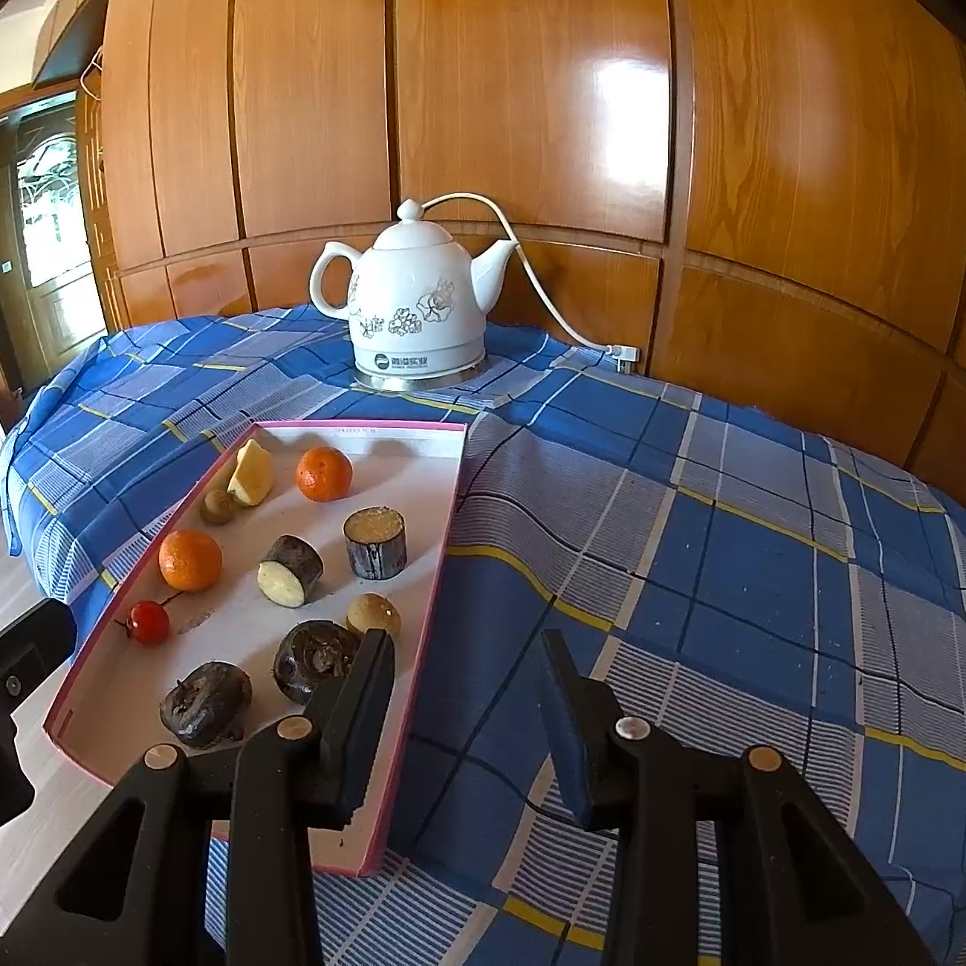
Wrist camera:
Input: Estimate depth: the blue checked bed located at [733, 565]. Report lengths in m. Answer in JSON.
Output: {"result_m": 0.271}
Input: Can you tell me whether the small red fruit or the white kettle is closer to the camera? Answer in JSON.
Output: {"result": "small red fruit"}
Input: narrower than 0.06 m, the stubby cylinder? Answer in JSON.
Output: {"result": true}
Input: Please compute the straight-line distance between the white kettle located at [417, 305] and the stubby cylinder located at [376, 550]. Report lengths in m. Answer in JSON.
Output: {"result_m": 0.270}
